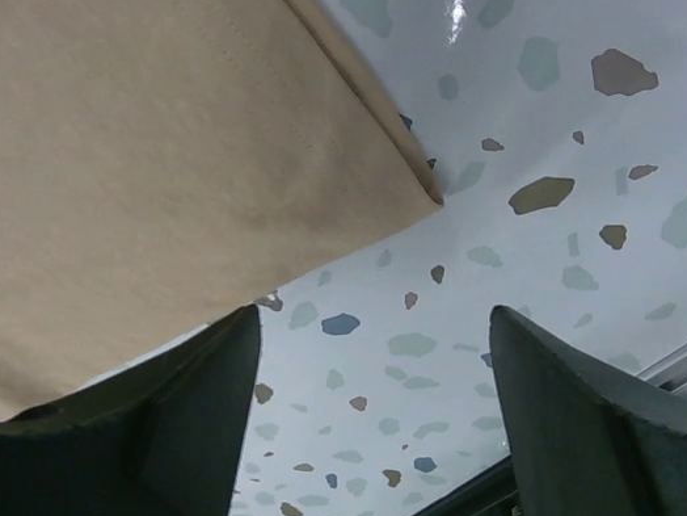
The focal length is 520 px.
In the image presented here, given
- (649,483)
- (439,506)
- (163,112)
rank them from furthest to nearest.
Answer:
(439,506) → (163,112) → (649,483)

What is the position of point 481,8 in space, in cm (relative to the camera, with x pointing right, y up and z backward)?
(3.6, 6.5, -13.2)

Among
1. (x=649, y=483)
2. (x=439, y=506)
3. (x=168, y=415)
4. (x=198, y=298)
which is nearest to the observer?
(x=649, y=483)

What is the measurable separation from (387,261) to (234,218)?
2.21 inches

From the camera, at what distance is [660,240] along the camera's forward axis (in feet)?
0.57

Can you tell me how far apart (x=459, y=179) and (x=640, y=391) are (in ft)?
0.31

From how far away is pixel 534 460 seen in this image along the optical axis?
4.26 inches

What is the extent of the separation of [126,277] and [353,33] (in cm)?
12.5

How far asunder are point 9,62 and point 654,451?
0.18 m

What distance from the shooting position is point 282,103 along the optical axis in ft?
0.50

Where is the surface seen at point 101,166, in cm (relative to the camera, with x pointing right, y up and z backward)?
(-7.8, 3.0, -17.1)

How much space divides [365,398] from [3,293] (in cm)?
15.6

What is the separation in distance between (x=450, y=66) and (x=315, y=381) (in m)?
0.15

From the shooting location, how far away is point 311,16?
0.449 feet

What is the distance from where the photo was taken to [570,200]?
6.55 inches

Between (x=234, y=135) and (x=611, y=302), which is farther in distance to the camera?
(x=611, y=302)

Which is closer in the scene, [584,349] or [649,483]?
[649,483]

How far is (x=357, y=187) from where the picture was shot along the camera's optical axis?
0.17 meters

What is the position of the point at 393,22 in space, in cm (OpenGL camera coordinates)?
(1.4, 6.3, -13.6)

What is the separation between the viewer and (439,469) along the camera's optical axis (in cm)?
27.7

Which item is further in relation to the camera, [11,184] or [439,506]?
[439,506]

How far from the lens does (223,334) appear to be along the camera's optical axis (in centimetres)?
12.1

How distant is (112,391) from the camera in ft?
0.29
